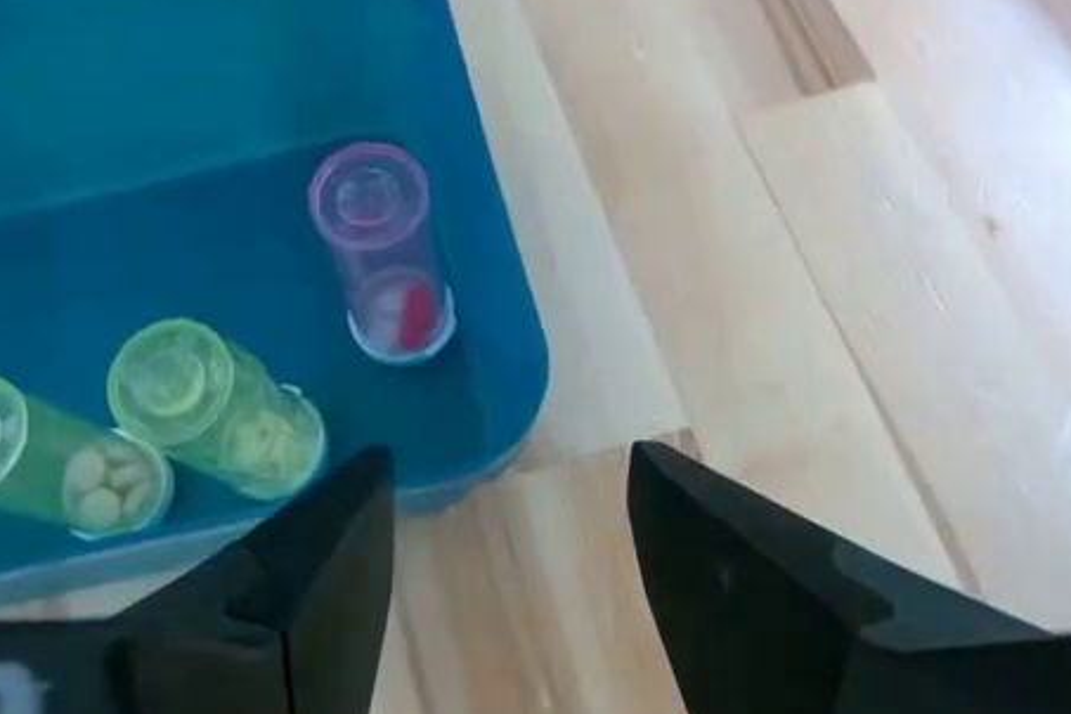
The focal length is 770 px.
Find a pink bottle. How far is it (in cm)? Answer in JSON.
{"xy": [367, 192], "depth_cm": 14.6}
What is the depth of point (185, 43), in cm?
18.1
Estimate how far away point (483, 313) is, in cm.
18.6
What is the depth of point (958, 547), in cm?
16.8
